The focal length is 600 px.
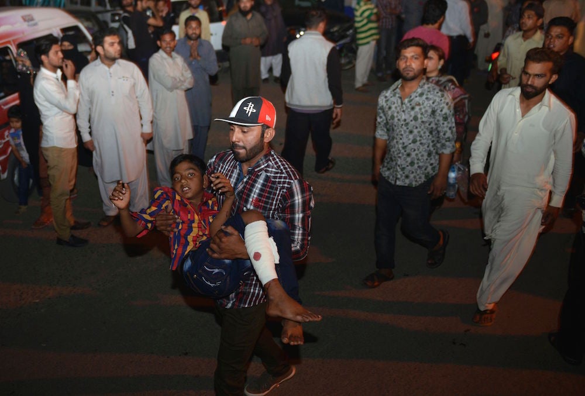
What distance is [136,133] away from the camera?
22.9ft

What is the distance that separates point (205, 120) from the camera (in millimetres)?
8320

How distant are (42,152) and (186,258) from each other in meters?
3.65

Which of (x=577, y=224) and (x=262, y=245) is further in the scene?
(x=577, y=224)

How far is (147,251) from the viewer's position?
6.82 metres

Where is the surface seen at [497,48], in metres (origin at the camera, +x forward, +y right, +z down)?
(10.09, 3.48, -2.54)

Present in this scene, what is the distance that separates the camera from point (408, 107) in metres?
5.40

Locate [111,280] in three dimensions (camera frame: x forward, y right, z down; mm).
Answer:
(6250, -1901, 866)

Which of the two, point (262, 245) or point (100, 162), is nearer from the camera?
point (262, 245)

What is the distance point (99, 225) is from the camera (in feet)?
24.4

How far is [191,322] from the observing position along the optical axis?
5.56 m

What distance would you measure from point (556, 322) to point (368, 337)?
181 centimetres

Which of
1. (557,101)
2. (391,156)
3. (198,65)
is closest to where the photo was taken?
(557,101)

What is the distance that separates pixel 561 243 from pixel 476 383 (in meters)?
3.14

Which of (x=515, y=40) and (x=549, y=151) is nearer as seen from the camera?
(x=549, y=151)

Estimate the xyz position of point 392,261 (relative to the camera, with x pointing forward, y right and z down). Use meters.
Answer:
(6.14, 1.03, 0.65)

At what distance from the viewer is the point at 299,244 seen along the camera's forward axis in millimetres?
3660

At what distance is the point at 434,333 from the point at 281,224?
101 inches

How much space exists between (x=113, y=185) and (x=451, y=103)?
13.6 ft

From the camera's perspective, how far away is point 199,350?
5.17 metres

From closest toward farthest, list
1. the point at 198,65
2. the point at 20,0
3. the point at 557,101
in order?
the point at 557,101 < the point at 198,65 < the point at 20,0

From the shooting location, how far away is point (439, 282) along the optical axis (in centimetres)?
624

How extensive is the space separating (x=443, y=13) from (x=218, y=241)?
19.5 ft
